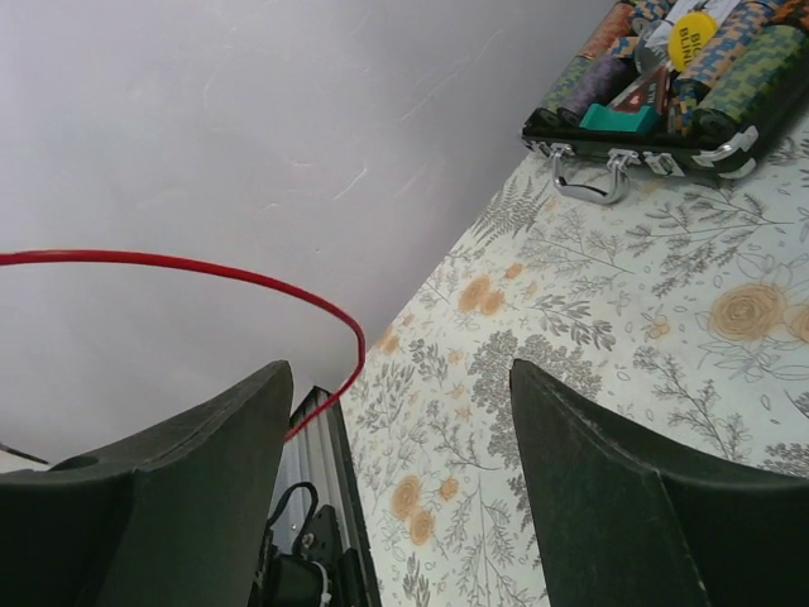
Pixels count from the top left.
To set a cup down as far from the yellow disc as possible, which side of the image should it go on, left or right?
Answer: Left
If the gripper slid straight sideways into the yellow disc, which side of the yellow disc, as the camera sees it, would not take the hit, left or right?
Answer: Right
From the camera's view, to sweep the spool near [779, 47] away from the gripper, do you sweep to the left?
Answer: No
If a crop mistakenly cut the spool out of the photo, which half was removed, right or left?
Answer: Right
